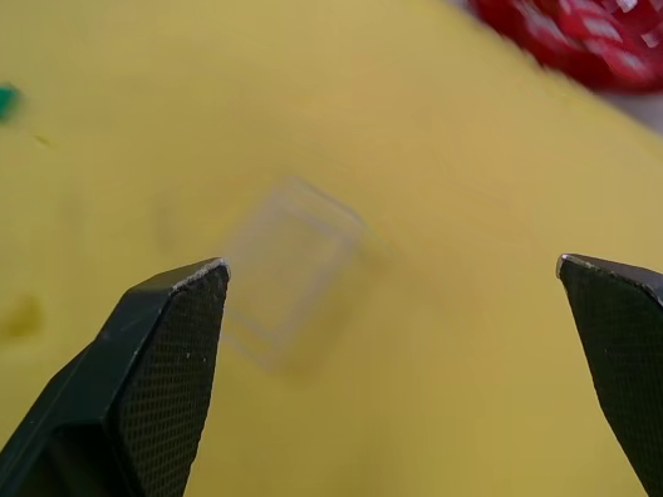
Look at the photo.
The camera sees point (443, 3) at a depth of 14 in.
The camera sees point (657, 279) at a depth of 3 in.
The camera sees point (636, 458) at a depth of 3 in.
